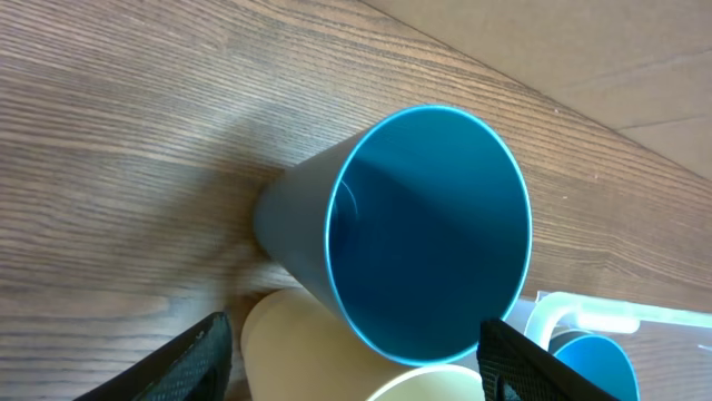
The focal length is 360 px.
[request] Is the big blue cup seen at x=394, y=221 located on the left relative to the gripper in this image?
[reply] No
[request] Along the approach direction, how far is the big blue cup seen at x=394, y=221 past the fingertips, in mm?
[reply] 127 millimeters
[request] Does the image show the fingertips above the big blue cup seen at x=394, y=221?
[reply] No
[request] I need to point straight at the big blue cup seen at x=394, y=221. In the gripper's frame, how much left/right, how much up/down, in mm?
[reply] 23 millimeters to the right, 38 millimeters down
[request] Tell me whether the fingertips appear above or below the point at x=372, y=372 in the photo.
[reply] Above
